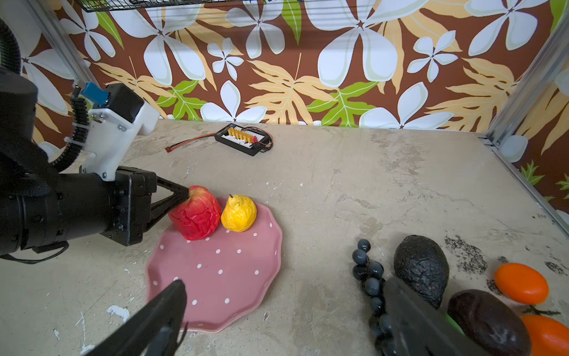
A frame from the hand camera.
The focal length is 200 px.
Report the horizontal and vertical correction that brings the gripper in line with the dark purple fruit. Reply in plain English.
20.0 cm to the right and 11.5 cm down in the end effector's frame.
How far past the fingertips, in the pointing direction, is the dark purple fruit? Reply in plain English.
Roughly 5.4 cm.
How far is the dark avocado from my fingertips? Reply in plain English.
The dark avocado is 22.2 cm away.
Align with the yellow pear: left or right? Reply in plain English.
I'd say left.
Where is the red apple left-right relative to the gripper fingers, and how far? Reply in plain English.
Estimate: 12.5 cm to the left.
